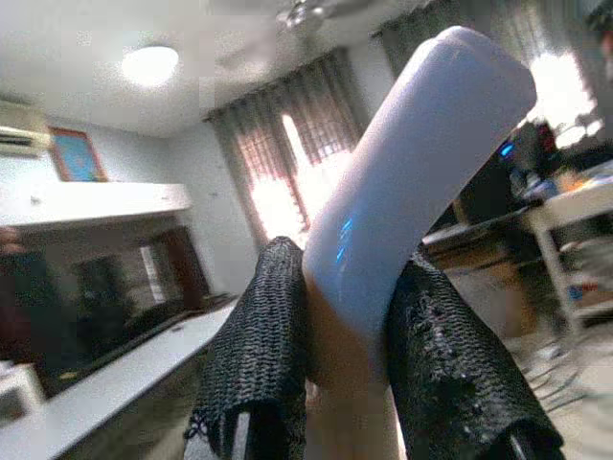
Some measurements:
The range from the camera to pixel x=455, y=92 is 71 millimetres.
Seen from the camera, pixel x=419, y=274 lies at a depth of 76 millimetres.
Relative to the camera, the broom handle at x=412, y=182 sits at a depth of 73 millimetres.
The distance of the broom handle at x=412, y=182 from pixel x=367, y=345 is about 33 millimetres.
Pixel x=338, y=247 sits 75 millimetres from the camera.
